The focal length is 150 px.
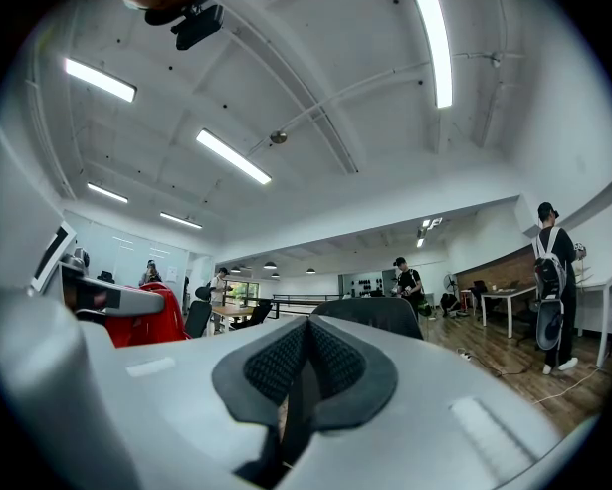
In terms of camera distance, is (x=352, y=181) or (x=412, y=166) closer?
(x=412, y=166)

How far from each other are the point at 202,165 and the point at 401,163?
4.10 meters

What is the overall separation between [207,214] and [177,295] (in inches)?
112.71

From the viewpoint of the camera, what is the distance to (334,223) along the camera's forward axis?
2815 mm

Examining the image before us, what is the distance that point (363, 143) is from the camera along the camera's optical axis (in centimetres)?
226.8

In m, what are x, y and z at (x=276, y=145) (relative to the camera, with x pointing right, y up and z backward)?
(-0.549, 1.796, -2.404)

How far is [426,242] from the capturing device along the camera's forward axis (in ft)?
15.35

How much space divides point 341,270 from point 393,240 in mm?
2222

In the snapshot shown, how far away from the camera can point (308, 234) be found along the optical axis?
309.0 cm

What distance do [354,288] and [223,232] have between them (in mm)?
5182

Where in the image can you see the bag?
(140,323)

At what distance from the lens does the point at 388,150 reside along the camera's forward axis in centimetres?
232.3

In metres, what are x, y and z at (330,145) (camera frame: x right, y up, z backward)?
(0.417, 1.675, -2.239)

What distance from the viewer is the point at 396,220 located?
85.66 inches

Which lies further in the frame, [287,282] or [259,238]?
[287,282]

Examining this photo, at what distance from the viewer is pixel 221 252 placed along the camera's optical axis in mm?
5123

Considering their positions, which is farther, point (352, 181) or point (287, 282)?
point (287, 282)

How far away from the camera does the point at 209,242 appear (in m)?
5.04
